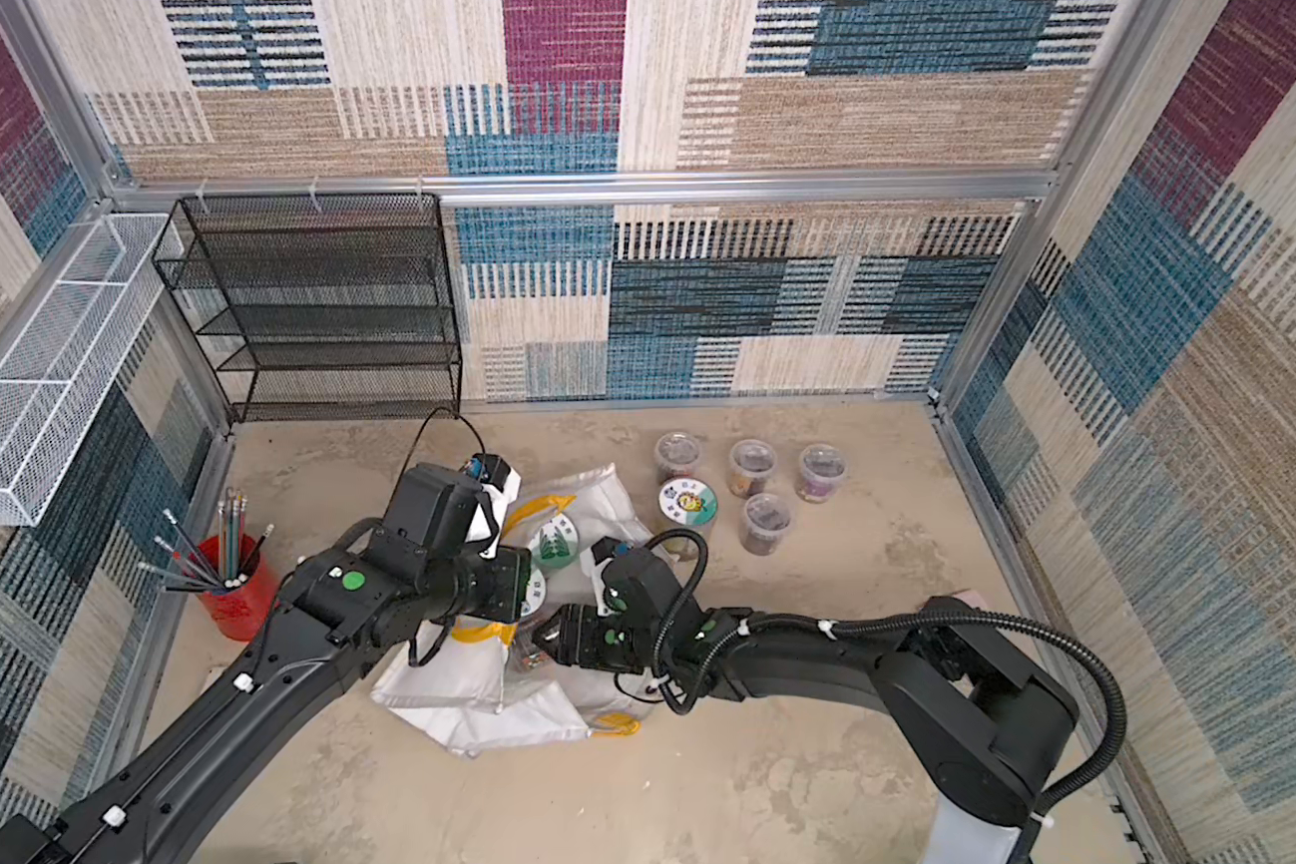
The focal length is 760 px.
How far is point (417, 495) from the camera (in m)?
0.564
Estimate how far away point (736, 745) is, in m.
0.879
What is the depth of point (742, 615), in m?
0.697
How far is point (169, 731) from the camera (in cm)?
45.3
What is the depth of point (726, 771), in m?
0.866
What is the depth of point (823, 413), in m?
1.221
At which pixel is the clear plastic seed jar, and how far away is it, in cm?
(680, 450), 110.1 cm
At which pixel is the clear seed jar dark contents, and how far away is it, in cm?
(821, 466), 107.6 cm
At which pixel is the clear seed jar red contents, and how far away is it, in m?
(752, 457), 1.086 m
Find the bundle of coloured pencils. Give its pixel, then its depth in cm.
(231, 506), 90.9 cm
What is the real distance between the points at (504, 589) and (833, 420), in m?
0.759
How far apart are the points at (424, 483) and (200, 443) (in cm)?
81.3
